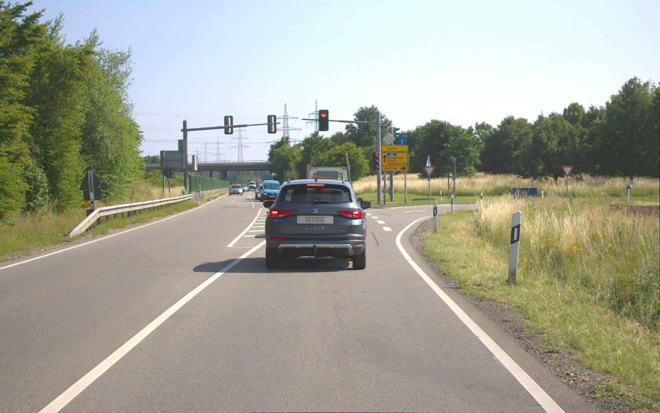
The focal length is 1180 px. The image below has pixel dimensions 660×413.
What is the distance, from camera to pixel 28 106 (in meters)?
40.1

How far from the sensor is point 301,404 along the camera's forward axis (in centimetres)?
810

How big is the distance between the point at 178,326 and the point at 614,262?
953 cm

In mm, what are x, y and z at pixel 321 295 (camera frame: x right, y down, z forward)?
(-80, 1239, 15827)

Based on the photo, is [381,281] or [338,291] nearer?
[338,291]

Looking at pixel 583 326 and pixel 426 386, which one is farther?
pixel 583 326

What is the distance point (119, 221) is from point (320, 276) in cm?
2150

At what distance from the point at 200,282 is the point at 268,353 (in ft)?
24.2

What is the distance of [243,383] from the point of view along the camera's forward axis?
8.90 meters

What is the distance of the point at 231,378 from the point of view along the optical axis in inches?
365

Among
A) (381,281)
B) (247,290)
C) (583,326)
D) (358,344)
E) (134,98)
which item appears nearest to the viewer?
(358,344)

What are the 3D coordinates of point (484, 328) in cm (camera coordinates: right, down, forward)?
(163, 131, 1231)

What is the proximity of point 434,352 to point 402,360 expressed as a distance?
1.91ft

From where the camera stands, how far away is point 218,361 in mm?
10090

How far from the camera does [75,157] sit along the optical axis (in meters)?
44.9

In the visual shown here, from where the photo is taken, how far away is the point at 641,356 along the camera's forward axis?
10307 mm

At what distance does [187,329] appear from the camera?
39.7 feet

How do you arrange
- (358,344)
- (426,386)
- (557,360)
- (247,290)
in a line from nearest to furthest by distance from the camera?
1. (426,386)
2. (557,360)
3. (358,344)
4. (247,290)

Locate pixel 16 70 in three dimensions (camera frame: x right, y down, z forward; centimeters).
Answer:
(-890, -376, 3370)

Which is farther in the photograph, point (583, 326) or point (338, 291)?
point (338, 291)

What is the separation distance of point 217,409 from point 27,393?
5.16 feet

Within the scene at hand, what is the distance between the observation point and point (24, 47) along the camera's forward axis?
120ft

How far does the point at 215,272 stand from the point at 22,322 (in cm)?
720
